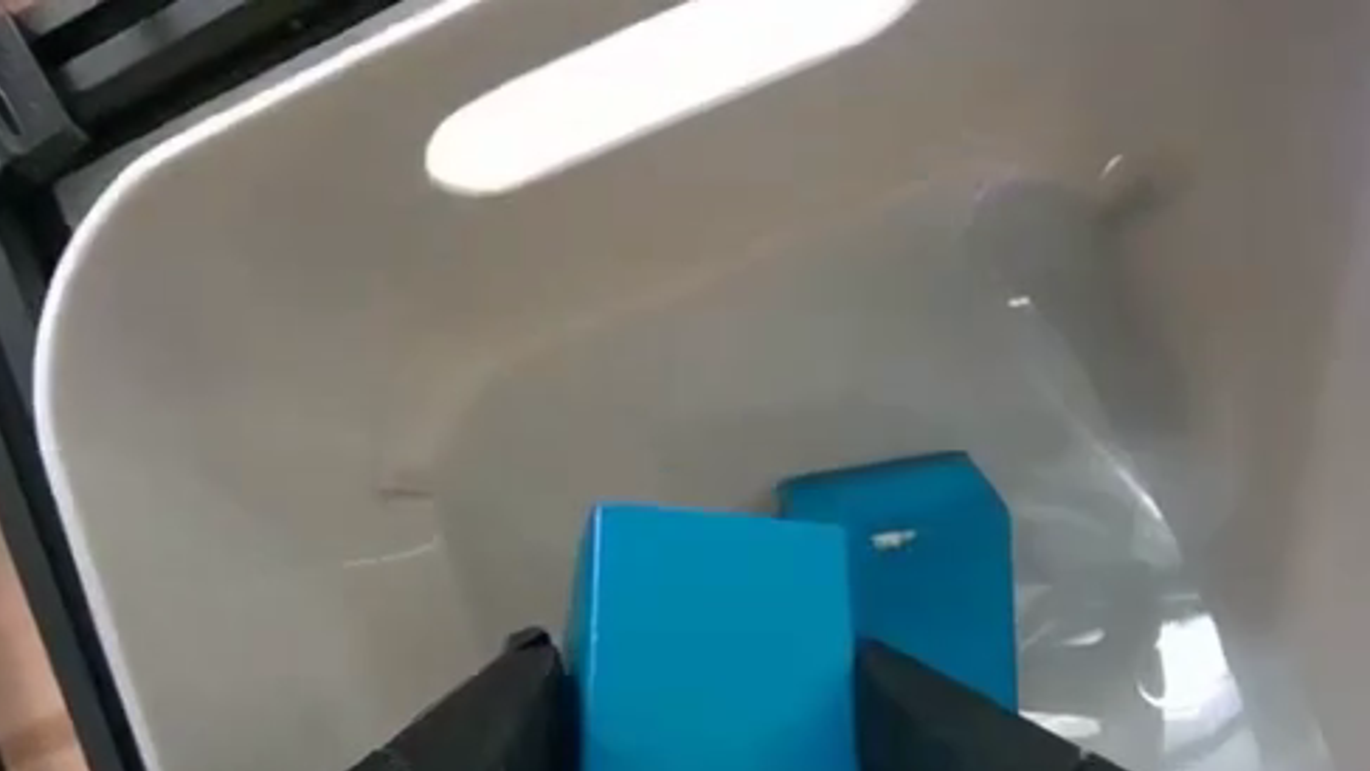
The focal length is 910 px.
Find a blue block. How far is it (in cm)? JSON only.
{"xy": [718, 690], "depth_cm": 9.6}
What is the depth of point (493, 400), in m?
0.162
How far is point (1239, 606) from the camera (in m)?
0.151
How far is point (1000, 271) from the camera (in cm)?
15.6
